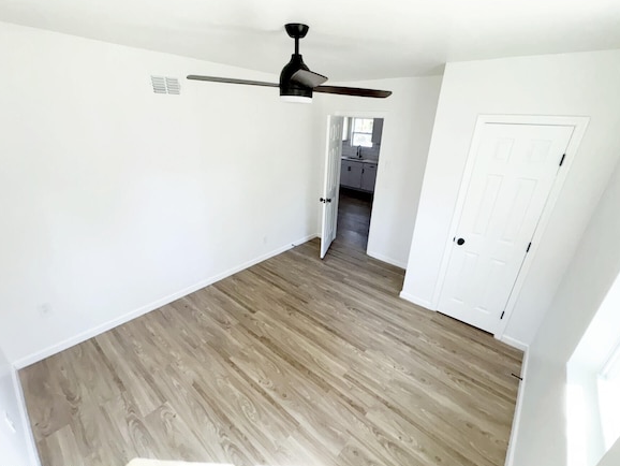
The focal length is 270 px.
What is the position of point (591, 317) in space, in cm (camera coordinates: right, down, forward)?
(135, 40, 125)

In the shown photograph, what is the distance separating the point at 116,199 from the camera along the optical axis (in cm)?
249

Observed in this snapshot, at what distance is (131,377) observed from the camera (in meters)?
2.18

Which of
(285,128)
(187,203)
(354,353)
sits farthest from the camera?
(285,128)

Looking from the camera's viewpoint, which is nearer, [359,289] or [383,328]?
[383,328]

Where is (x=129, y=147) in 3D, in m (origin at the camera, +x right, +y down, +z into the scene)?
(-1.58, -0.74, 2.45)

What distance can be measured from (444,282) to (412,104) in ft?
7.01

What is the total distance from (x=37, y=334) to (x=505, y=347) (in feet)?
13.7

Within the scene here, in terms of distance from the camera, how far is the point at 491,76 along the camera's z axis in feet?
7.33

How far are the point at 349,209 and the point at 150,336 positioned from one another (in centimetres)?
476

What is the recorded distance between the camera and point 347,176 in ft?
25.6

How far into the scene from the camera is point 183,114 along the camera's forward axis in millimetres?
2722

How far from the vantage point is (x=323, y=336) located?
105 inches

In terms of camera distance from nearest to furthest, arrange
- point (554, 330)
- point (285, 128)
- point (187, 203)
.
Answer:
point (554, 330) < point (187, 203) < point (285, 128)

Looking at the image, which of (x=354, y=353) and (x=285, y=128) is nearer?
(x=354, y=353)

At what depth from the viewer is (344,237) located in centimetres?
495

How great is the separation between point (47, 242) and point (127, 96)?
1336 millimetres

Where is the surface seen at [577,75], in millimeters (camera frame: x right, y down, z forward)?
(1895, -1107, 1917)

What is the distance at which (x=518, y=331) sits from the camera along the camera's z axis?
255 cm

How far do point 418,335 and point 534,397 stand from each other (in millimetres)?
1071

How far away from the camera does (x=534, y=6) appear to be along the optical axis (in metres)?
1.28

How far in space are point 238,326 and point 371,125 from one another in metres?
6.75

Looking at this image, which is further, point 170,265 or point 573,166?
point 170,265
